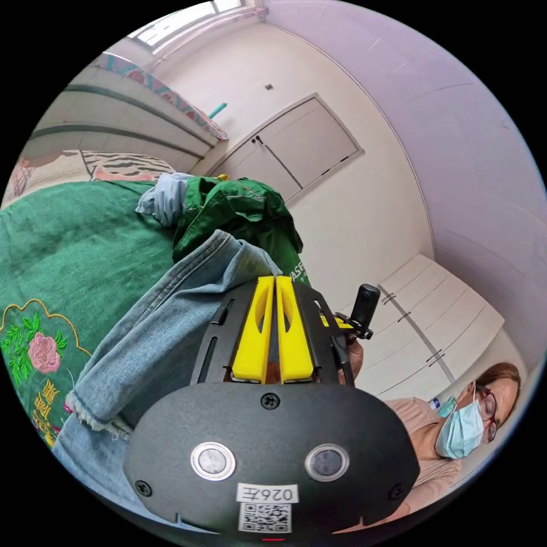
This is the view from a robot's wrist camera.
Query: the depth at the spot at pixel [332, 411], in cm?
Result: Approximately 4.3 centimeters
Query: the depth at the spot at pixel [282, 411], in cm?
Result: Approximately 4.4 centimeters
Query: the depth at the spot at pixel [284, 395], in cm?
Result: Approximately 4.9 centimeters
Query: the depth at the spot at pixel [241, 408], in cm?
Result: Approximately 4.4 centimeters
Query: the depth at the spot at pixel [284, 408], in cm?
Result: Approximately 4.5 centimeters
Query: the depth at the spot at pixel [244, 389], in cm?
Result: Approximately 5.0 centimeters
